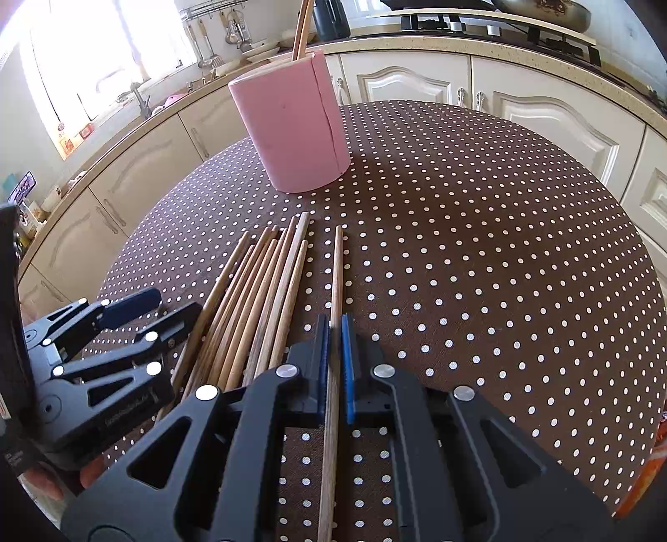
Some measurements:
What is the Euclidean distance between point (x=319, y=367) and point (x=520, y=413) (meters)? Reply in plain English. The distance of point (x=319, y=367) from point (x=520, y=413) is about 0.099m.
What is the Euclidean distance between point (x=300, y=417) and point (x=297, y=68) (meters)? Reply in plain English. The distance of point (x=300, y=417) from point (x=297, y=68) is about 0.196m.
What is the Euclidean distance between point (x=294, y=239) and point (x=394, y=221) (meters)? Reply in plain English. The distance of point (x=294, y=239) from point (x=394, y=221) is about 0.070m.
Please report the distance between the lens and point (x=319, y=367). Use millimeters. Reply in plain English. From the lens, point (x=319, y=367) is about 82mm away.
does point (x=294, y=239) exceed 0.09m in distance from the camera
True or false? True
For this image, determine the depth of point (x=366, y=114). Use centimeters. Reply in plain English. The distance from the camera to point (x=366, y=114) is 31.5cm.
